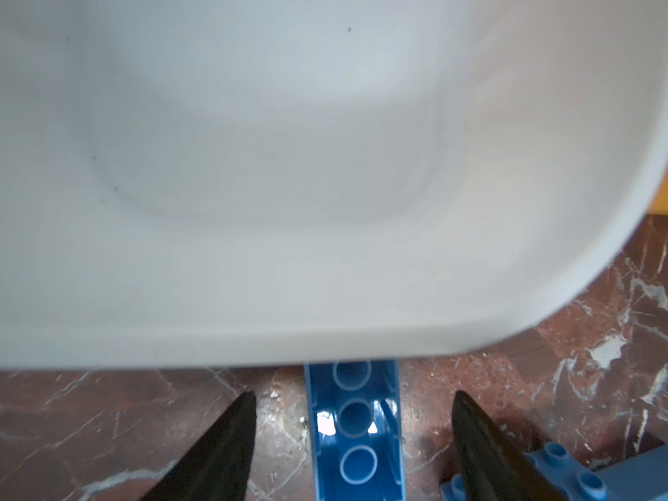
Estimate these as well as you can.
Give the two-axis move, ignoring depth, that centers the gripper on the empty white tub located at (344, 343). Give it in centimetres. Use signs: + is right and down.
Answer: (-0.1, -5.4)
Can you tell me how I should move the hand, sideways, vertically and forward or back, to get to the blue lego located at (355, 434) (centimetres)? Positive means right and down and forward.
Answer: (+0.2, +1.0, -0.1)
